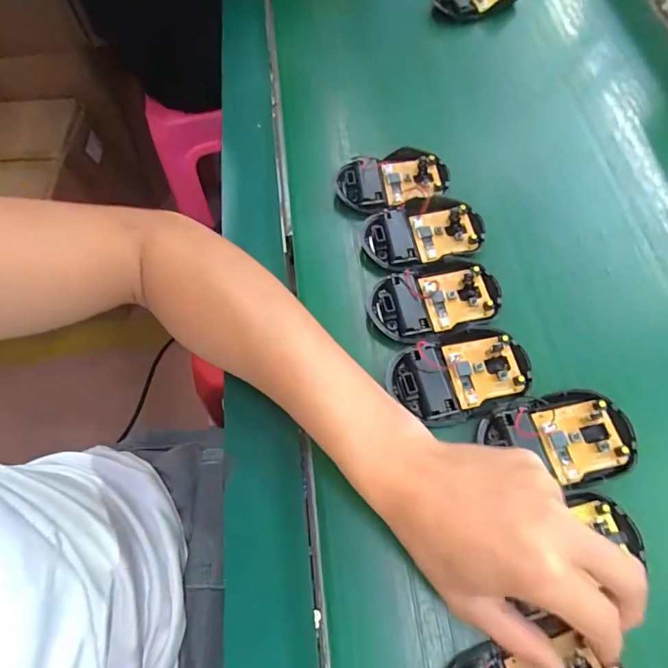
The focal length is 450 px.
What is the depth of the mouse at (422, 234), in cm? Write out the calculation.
Endpoints: (361, 248), (483, 220)
Actual size ~ 10.0 cm
Size in pixels = sqrt((483 - 361)**2 + (248 - 220)**2) = 125 px
Distance from the camera = focal length * actual size / size in pixels = 450 * 10.0 / 125 = 36.0 cm
